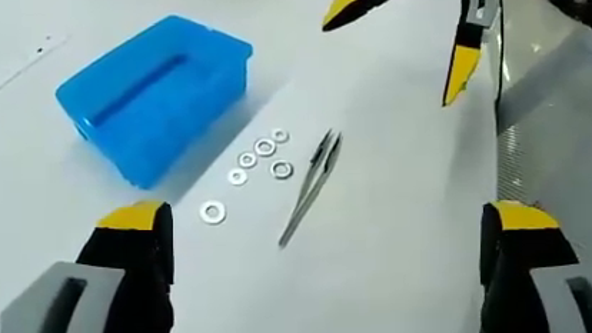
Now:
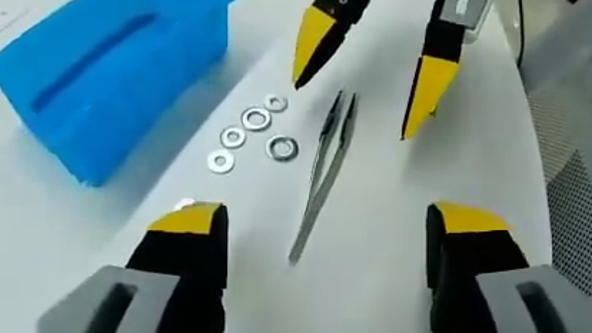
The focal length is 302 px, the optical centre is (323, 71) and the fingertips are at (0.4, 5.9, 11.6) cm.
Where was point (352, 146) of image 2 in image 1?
[334, 172]
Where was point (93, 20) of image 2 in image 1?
[138, 61]
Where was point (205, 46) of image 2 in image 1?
[227, 90]
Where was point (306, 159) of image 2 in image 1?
[298, 179]
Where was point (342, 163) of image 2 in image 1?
[324, 184]
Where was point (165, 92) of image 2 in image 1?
[197, 123]
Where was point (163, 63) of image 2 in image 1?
[196, 102]
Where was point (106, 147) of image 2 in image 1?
[154, 161]
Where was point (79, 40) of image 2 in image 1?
[126, 76]
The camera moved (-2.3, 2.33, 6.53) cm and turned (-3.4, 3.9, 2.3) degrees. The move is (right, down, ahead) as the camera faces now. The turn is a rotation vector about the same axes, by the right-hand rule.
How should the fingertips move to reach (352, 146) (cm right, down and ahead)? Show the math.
Same point in image 1: (334, 172)
Lens distortion: small
Corrected for the turn = (334, 172) rotated by (3.4, -3.9, -2.3) degrees = (317, 152)
Shift in x = 317 - 352 = -35 px
Pixels from centre = 317 - 323 = -6 px
Depth = (focal length * move right - pixels from centre * move ahead) / shift = (302 * (-2.3) - (-6) * 6.53) / (-35) = (-694.6 - (-39.18)) / (-35) = -655.42 / (-35) = 18.7 cm
Right of the camera ~ 1.8 cm
Down from the camera ~ 4.8 cm
Offset = (right, down, depth) - fingertips = (1.8, 4.8, 18.7) - (0.4, 5.9, 11.6) = (1.4, -1.1, 7.1) cm
Would the fingertips close on that exact spot? no
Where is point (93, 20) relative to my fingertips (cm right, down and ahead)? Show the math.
Same point in image 1: (138, 61)
Lens distortion: too large to triangulate
Depth by eye ~ 19.6 cm
Right of the camera ~ -19.2 cm
Down from the camera ~ -4.2 cm
Offset = (right, down, depth) - fingertips = (-19.2, -4.2, 19.6) - (0.4, 5.9, 11.6) = (-19.6, -10.1, 8.0) cm
Would the fingertips close on that exact spot? no
